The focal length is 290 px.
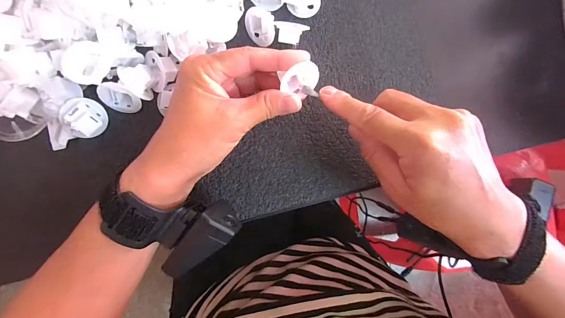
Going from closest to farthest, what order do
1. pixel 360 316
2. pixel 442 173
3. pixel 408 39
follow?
pixel 442 173 → pixel 360 316 → pixel 408 39

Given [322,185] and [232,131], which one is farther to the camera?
[322,185]

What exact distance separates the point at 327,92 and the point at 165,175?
0.436 feet

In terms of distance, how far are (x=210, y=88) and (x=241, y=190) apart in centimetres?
10.2

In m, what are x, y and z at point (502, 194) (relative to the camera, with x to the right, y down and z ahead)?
(0.156, 0.025, 0.208)

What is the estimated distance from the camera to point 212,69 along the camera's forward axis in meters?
0.205

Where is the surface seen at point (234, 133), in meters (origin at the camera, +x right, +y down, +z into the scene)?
(-0.035, -0.018, 0.213)

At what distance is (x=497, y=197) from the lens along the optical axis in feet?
0.654

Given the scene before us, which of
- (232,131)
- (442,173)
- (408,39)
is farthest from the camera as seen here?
(408,39)

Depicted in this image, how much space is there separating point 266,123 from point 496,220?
191 millimetres

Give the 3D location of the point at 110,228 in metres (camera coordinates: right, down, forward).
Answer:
(-0.117, 0.048, 0.200)

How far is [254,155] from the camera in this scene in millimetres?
272

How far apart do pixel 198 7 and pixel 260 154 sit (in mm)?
131

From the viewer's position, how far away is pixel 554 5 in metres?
0.329

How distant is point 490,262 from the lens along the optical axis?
0.208 meters

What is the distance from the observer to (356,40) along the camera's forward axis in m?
0.292

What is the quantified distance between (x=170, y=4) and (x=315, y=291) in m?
0.314

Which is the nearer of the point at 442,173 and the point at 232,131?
the point at 442,173

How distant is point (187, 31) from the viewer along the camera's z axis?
0.233 m

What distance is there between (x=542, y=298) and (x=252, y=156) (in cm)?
26.5

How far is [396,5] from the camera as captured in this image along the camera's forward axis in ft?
0.976

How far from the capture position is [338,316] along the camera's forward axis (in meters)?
0.278

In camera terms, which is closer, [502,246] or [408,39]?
[502,246]
